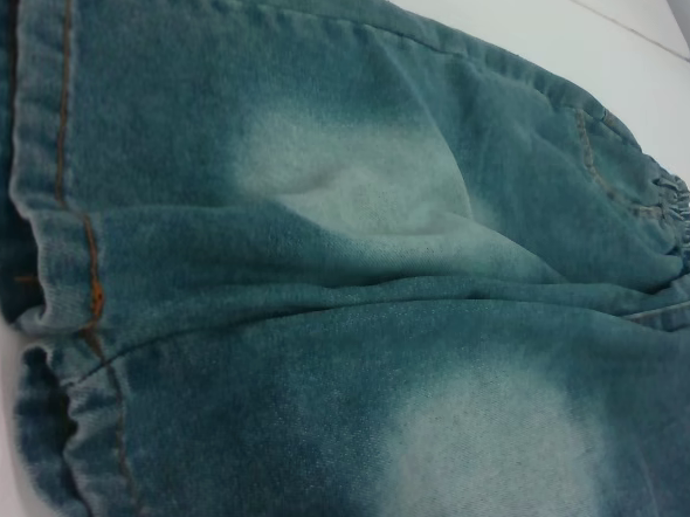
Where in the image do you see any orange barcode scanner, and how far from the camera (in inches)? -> I can't see the orange barcode scanner here.
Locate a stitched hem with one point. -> (43,212)
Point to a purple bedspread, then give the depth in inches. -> I can't see the purple bedspread here.
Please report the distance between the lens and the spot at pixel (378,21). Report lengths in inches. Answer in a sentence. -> The spot at pixel (378,21) sits 14.2 in from the camera.
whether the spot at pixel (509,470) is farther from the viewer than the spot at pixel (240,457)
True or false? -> true
